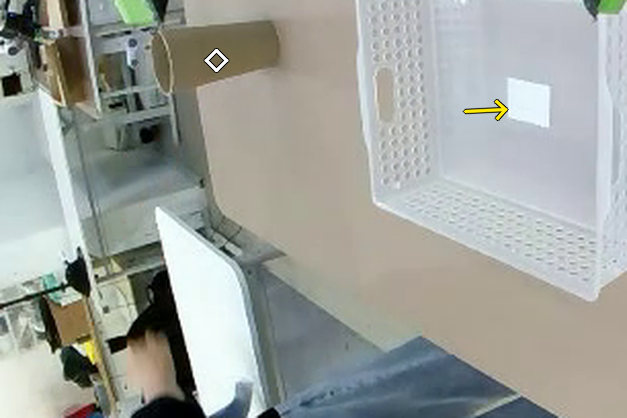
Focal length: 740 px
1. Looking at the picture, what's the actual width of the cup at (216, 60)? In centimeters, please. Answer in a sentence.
I'd estimate 7.3 cm.
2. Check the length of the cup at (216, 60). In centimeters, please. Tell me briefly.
17.1 cm.
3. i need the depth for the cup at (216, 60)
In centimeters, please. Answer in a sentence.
I'd say 91.9 cm.
